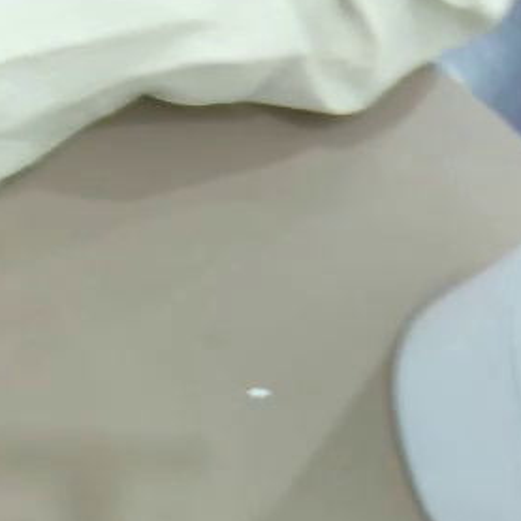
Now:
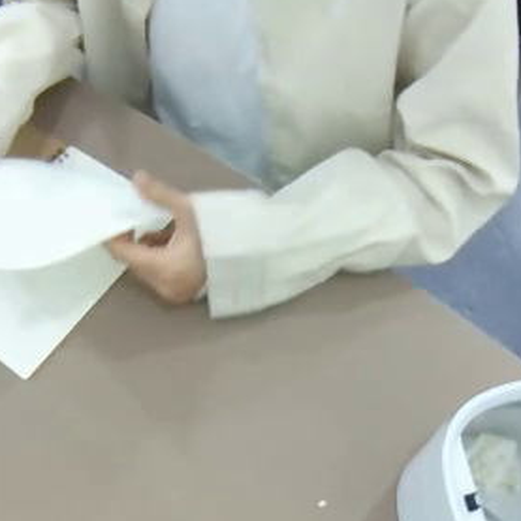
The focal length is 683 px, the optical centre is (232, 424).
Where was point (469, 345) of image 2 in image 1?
[495, 140]
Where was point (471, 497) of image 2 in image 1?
out of view
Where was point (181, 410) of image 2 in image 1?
out of view
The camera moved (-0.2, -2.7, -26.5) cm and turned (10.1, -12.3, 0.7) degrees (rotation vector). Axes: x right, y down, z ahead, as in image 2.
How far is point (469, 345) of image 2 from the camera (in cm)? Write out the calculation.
Same point in image 1: (495, 140)
Lens distortion: too large to triangulate
Depth ≈ 57.4 cm
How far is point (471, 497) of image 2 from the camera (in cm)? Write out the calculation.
Same point in image 1: out of view, so can't triangulate
Depth ≈ 40.5 cm
